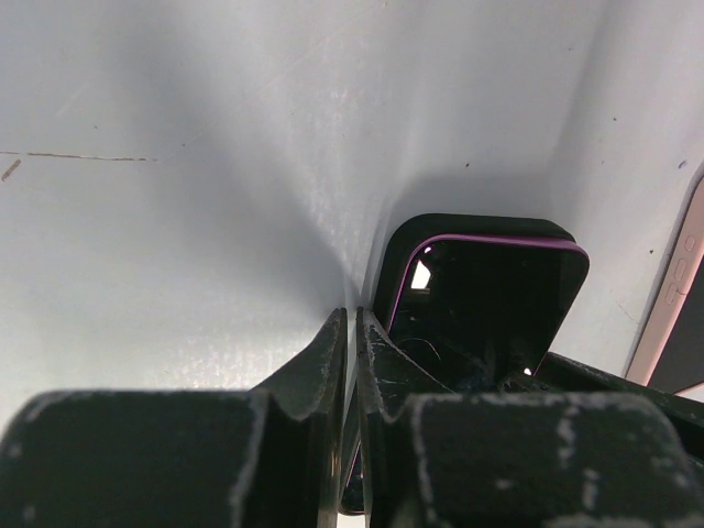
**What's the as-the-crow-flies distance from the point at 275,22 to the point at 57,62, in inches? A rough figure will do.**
2 inches or so.

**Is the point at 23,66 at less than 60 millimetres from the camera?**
no

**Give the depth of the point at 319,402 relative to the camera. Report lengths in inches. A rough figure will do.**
Somewhere near 3 inches.

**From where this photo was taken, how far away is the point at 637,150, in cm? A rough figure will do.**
The camera is 16 centimetres from the point at 637,150.

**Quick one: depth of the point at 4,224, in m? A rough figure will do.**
Its depth is about 0.10 metres.

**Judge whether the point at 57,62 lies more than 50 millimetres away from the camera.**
yes

